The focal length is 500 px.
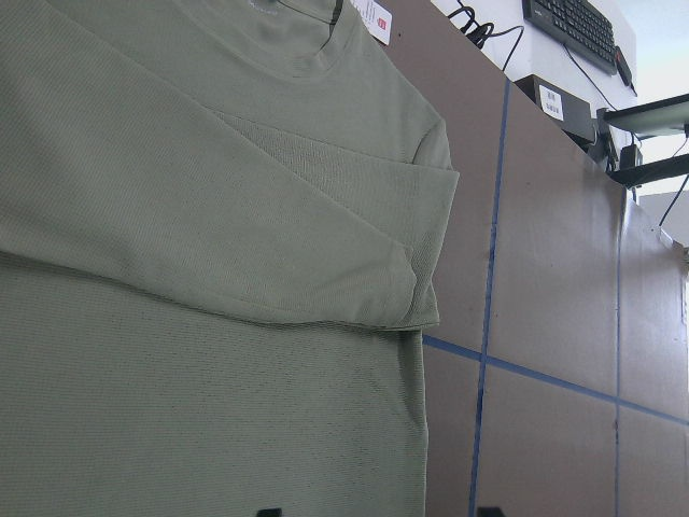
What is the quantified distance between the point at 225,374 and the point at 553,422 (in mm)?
521

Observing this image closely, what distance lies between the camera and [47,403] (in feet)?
0.973

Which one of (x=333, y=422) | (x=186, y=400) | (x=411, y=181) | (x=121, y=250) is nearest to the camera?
(x=121, y=250)

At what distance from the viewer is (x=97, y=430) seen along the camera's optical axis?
1.027ft

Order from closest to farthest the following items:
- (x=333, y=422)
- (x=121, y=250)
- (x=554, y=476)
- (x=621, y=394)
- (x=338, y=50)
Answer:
1. (x=121, y=250)
2. (x=333, y=422)
3. (x=338, y=50)
4. (x=554, y=476)
5. (x=621, y=394)

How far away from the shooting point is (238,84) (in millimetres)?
410

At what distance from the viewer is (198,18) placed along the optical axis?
1.287 feet

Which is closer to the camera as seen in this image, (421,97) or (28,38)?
(28,38)

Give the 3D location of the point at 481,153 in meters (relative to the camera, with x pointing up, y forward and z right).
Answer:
(0.140, 0.649, 0.177)

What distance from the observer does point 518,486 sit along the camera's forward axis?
623mm

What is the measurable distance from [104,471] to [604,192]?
0.907 meters

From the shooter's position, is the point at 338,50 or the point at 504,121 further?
the point at 504,121

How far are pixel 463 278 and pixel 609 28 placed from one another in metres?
1.081

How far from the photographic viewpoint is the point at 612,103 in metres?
1.283

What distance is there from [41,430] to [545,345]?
0.621 meters

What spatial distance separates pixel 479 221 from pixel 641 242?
58.5cm

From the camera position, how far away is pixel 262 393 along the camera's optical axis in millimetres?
394

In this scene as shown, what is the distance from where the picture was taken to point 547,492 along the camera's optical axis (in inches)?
26.36

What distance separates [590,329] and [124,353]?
0.729 m

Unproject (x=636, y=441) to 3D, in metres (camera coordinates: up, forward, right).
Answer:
(-0.323, 0.896, 0.524)

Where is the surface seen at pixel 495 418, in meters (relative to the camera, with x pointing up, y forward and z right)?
(-0.190, 0.607, 0.183)

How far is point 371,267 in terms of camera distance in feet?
1.596

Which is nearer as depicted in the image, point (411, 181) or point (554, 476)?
point (411, 181)
